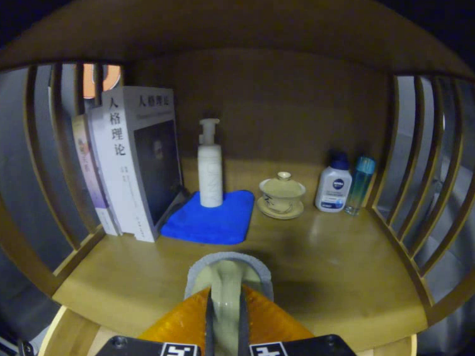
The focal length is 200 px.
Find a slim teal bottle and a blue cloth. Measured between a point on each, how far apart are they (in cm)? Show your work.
Slim teal bottle: at (364, 170), depth: about 30.4 cm
Blue cloth: at (207, 225), depth: about 30.7 cm
Offset in the image plane: about 30.1 cm
Depth offset = 30.7 - 30.4 = 0.3 cm
Distance = sqrt(offset in the image plane^2 + depth offset^2) = sqrt(30.1^2 + 0.3^2) = 30.1 cm
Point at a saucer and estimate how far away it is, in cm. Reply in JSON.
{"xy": [297, 210], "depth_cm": 34.9}
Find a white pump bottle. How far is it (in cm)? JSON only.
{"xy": [210, 157], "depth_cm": 34.3}
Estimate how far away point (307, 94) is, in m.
0.285
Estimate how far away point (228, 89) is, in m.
0.303
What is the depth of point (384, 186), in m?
0.318
